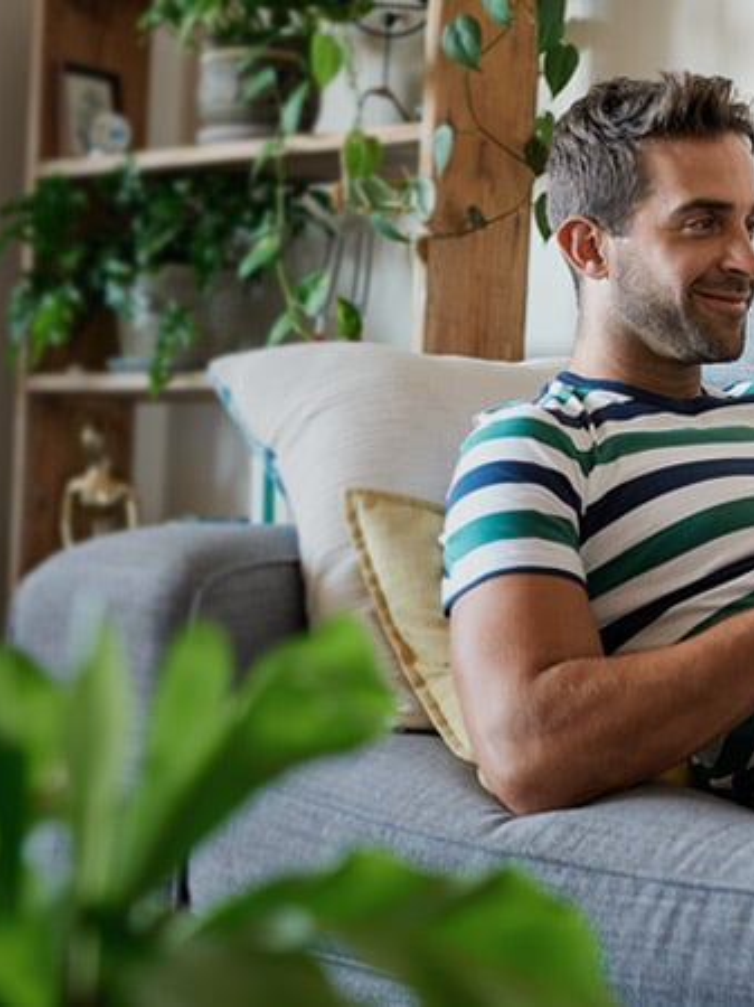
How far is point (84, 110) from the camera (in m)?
3.004
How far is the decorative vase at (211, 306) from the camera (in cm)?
290.8
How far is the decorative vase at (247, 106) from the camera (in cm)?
281.8
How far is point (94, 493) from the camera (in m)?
3.021
